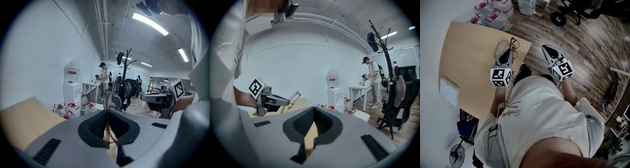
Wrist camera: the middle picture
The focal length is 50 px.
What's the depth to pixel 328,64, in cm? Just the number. 135.6
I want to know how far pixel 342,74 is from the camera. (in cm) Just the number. 149.6
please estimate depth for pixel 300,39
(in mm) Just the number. 1133
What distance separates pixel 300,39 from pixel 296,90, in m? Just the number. 1.419
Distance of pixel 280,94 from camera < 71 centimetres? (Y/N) N
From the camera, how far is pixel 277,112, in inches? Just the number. 21.0
